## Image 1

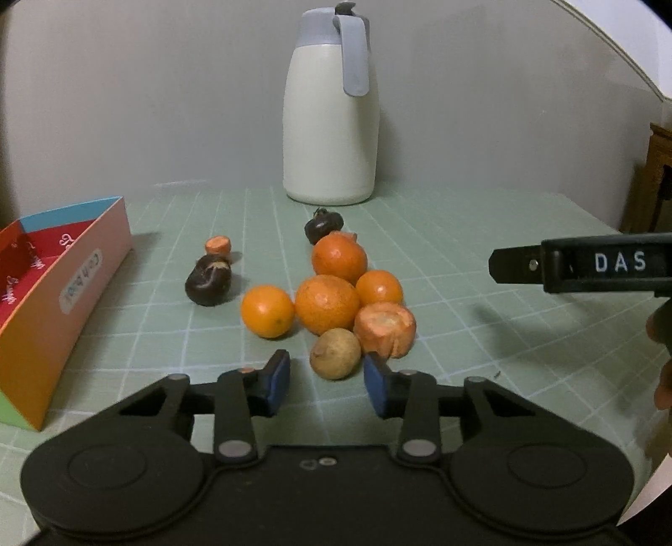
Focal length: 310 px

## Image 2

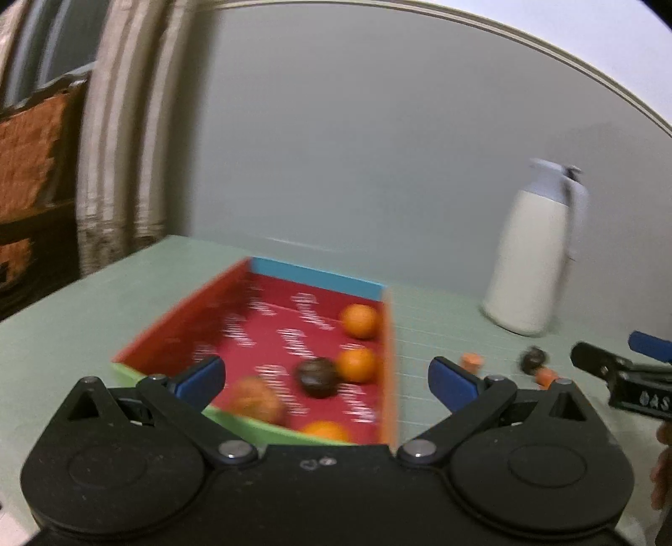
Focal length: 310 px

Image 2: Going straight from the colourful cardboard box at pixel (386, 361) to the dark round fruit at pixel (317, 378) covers 0.058 m.
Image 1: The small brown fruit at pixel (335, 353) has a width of 0.028 m.
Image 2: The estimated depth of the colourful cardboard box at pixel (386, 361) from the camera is 0.217 m.
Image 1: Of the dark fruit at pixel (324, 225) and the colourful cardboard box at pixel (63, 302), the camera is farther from the dark fruit.
